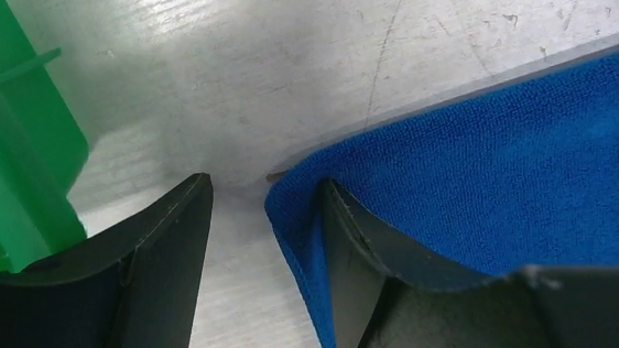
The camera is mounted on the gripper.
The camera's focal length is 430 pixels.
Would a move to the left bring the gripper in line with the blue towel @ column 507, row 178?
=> no
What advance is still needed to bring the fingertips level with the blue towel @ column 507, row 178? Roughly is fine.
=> That'd be 6 millimetres.
